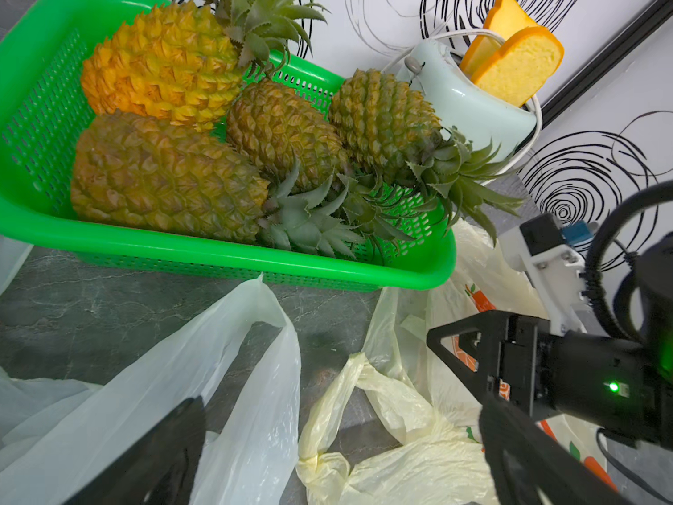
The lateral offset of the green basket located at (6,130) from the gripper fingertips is 20 cm left.
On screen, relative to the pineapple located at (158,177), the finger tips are lower.
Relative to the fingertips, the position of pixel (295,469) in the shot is lower.
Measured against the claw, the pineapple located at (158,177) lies left.
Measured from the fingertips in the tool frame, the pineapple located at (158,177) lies 12 cm left, 3 cm up and 13 cm forward.
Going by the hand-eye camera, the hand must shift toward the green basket up.
